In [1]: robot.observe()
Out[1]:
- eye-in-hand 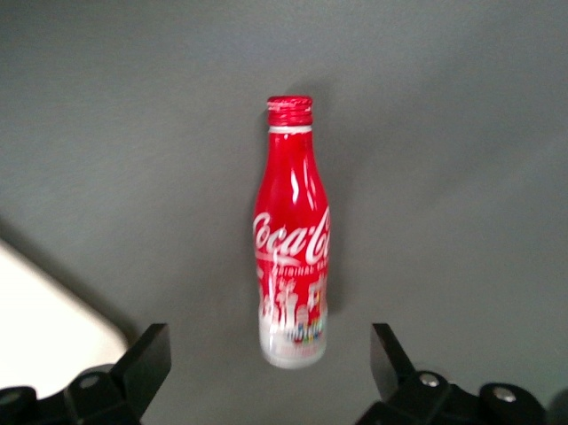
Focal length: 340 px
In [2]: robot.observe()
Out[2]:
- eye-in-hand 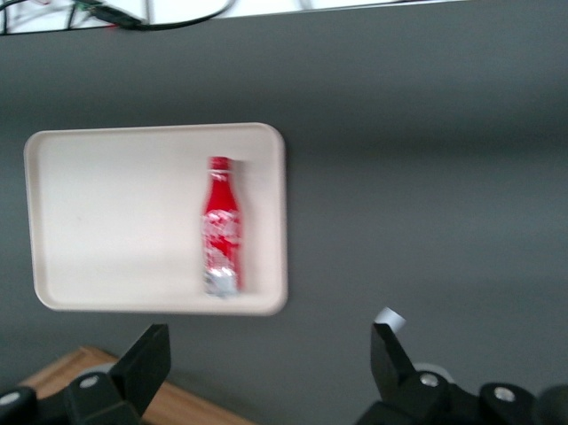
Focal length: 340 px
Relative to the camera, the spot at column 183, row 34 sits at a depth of 48.5 centimeters.
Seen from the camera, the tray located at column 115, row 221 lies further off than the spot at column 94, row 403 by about 41.7 centimeters.
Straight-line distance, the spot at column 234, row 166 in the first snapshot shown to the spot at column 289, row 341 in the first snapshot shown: 13.3 centimeters.
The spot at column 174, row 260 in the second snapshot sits 49.8 centimeters from the camera.
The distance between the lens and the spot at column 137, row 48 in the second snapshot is 49.0 centimeters.
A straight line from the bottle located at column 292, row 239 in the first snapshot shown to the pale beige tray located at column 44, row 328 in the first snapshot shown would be 22.0 centimeters long.
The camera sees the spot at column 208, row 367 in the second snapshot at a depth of 50.3 centimeters.
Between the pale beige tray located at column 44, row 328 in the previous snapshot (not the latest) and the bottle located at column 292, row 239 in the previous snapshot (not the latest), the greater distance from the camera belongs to the pale beige tray.
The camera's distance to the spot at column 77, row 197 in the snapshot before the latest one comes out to 24.8 centimeters.
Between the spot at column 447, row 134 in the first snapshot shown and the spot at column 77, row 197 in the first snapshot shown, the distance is 28.1 centimeters.
